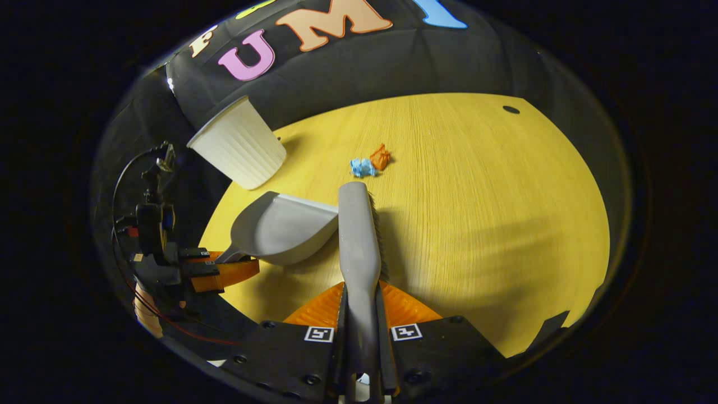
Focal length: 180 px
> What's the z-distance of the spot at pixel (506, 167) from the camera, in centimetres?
23.8
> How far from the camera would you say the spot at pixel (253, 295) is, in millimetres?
248
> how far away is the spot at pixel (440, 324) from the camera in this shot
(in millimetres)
66
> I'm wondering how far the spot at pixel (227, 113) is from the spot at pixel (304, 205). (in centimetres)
34.0
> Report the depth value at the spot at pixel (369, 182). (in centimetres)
32.5
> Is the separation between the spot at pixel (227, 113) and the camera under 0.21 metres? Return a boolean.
False
